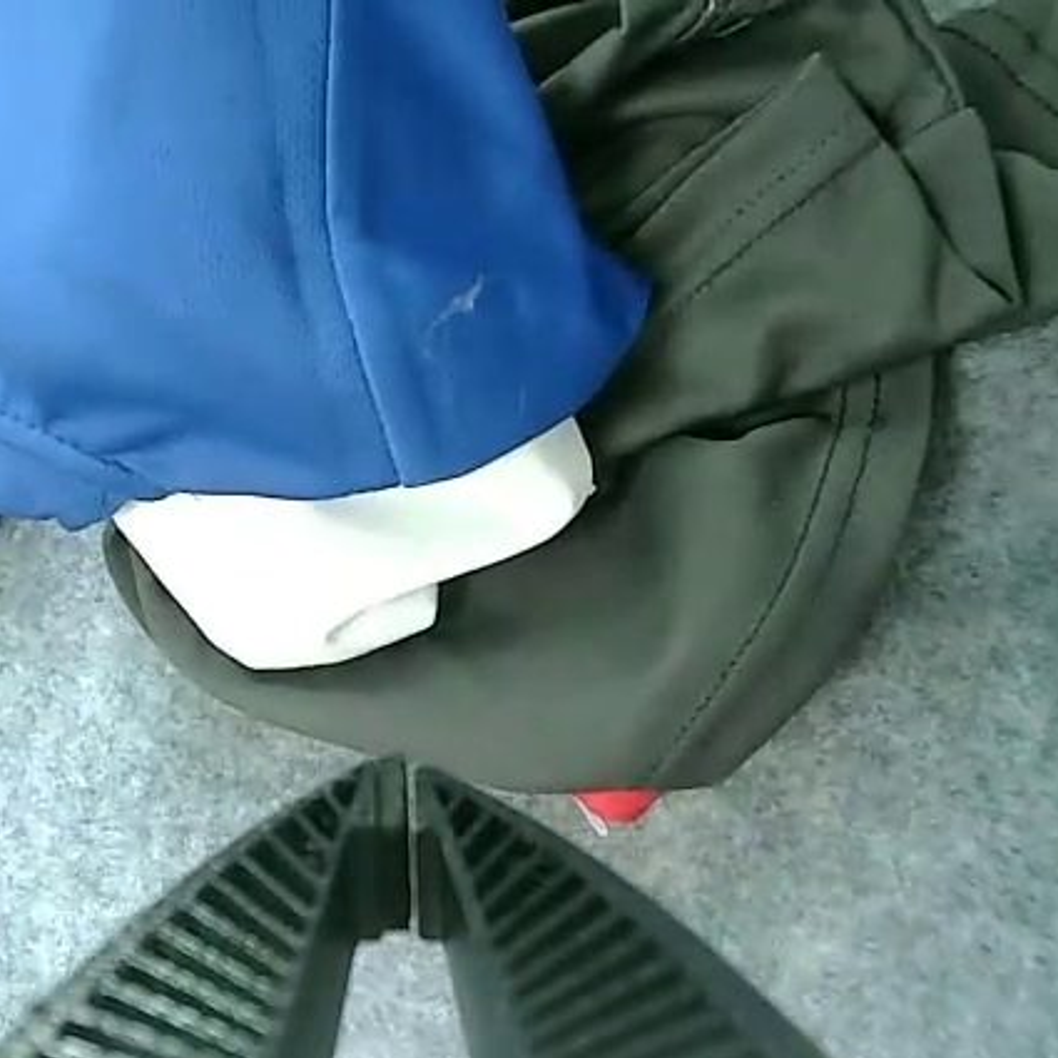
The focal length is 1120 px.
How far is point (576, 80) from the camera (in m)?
0.195
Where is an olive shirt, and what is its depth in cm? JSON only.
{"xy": [775, 421], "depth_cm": 22.3}
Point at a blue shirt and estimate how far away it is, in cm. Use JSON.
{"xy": [200, 222], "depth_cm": 17.3}
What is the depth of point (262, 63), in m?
0.167
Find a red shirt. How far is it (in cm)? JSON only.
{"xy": [616, 812], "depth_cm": 23.0}
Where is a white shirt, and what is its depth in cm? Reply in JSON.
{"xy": [329, 566], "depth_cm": 21.5}
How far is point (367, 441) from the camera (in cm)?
18.7
